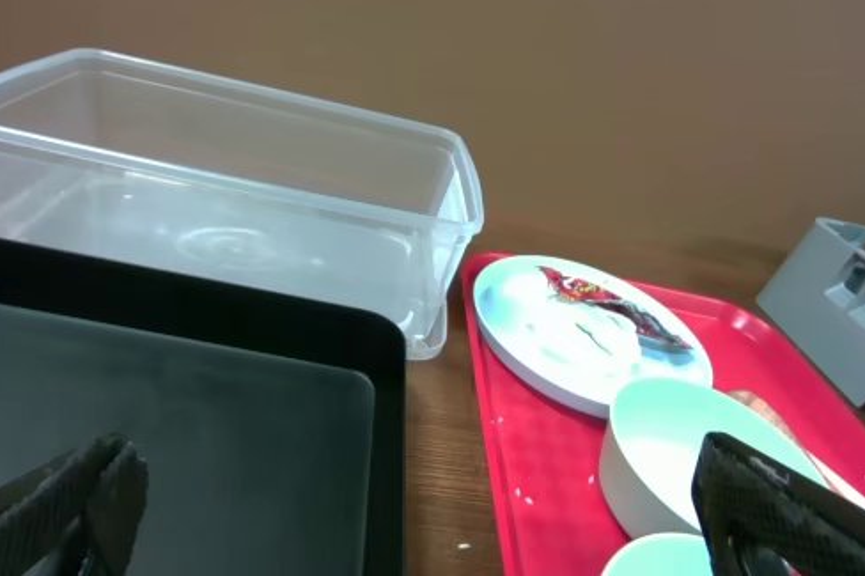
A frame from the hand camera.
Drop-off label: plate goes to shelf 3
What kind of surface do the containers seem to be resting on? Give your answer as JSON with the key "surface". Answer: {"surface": "brown wooden tabletop"}
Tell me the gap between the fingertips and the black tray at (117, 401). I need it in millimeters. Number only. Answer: 254
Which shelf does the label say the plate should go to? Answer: The label says the plate should go to shelf 3.
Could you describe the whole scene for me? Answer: A clear plastic bin stands behind a black tray on the left, on a brown wooden surface. On the right, a red tray holds a decorated white plate and a pale green and white bowl, with part of another pale green dish at the bottom and a grey object at the far right edge. Two dark gripper fingers reach in from the lower corners.
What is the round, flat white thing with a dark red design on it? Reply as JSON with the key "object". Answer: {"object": "plate"}
